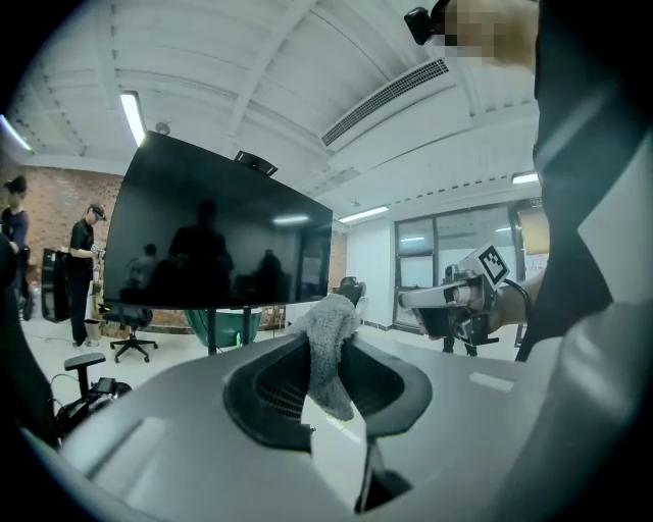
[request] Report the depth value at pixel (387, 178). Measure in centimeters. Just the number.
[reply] 249.6
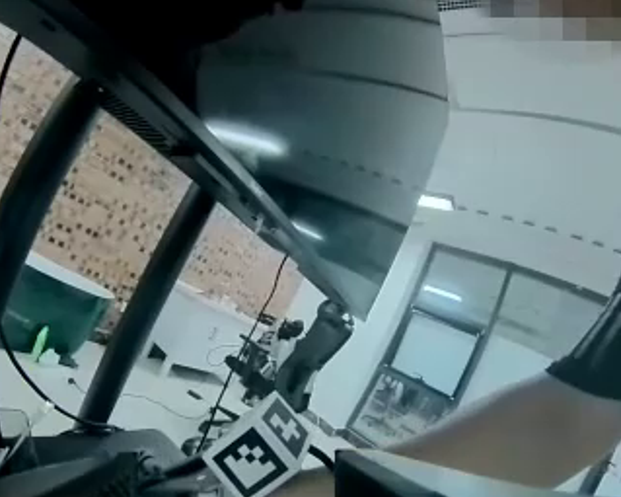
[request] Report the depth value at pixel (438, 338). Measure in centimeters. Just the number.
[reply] 333.6
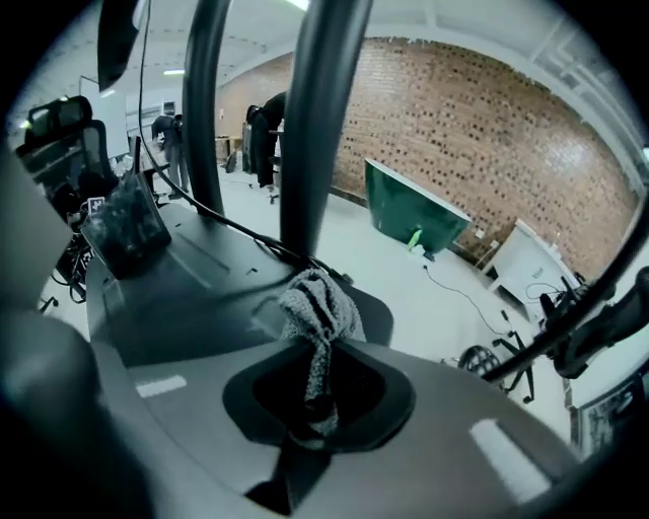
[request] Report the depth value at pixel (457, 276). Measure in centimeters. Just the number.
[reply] 130.6
